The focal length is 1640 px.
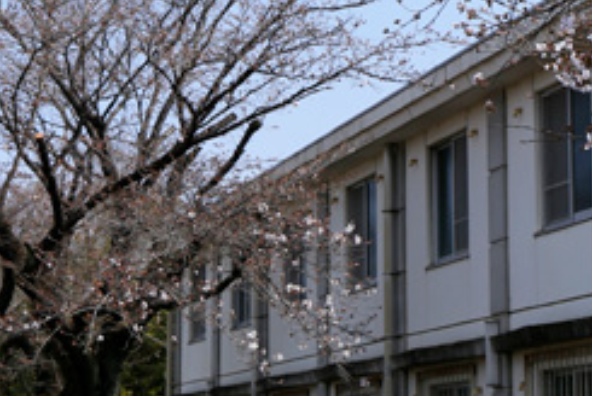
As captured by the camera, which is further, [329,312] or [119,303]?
[329,312]

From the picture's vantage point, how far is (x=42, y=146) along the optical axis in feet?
65.6

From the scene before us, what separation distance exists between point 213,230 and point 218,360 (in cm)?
1080

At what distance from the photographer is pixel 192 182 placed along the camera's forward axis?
2119cm

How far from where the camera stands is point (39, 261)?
21.0 metres

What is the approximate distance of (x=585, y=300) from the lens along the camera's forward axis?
16730mm

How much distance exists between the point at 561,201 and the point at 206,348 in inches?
611

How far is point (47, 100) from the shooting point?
2053cm

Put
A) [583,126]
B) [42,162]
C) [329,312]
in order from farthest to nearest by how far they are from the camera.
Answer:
[329,312] > [42,162] > [583,126]

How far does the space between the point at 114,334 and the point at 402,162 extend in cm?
462

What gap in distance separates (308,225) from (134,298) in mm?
3964

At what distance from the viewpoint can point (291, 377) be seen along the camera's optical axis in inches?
1030

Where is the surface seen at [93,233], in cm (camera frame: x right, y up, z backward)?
(-265, -45, -2157)

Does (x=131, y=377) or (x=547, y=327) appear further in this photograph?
(x=131, y=377)

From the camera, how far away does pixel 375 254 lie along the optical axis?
23.8 m

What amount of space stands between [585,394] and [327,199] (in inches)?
366

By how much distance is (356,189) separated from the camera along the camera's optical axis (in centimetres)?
2499

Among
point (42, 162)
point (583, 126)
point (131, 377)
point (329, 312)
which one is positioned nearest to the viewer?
point (583, 126)

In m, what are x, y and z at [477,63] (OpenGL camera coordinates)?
(2.02, 1.49, -18.15)

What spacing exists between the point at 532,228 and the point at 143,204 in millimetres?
4827

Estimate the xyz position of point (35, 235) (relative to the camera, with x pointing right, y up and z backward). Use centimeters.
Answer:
(-425, -60, -2693)

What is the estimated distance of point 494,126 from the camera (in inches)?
753

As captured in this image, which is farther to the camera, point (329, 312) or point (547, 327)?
point (329, 312)
